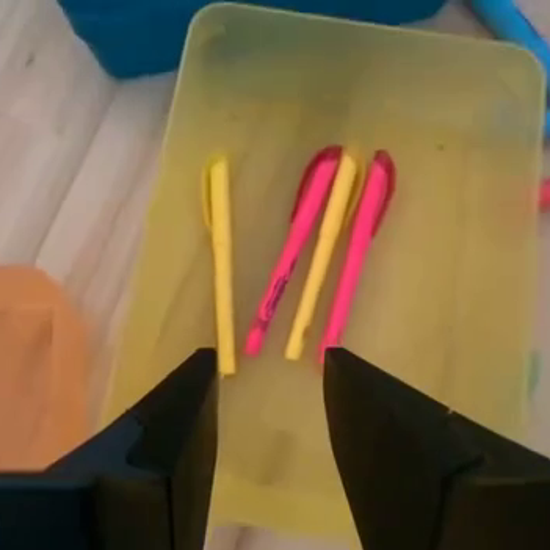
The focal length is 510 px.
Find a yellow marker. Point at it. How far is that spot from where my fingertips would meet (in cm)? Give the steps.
Where the fingertips would meet: pixel (275, 375), depth ≈ 11.0 cm
Yellow marker: pixel (334, 220), depth ≈ 30.0 cm
Ahead = object depth - fingertip depth = 30.0 - 11.0 = 19.0 cm
Right of the fingertips ≈ 5.3 cm
Down from the fingertips ≈ -5.8 cm
Total distance = sqrt(ahead^2 + right^2 + down^2) = sqrt(19.0^2 + 5.3^2 + (-5.8)^2) = 20.6 cm
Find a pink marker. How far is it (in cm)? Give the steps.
Position in the image: (320, 173)
Edges: (252, 354), (330, 146)
Size in pixels = sqrt((330 - 252)^2 + (354 - 146)^2) = 222 px
Real size ≈ 13.4 cm
Depth = focal length * real size / size in pixels = 510 * 13.4 / 222 = 30.8 cm
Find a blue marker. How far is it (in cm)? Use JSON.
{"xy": [511, 28], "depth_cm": 32.5}
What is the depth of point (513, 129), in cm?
28.9
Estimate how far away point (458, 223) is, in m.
0.310
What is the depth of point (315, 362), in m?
0.294
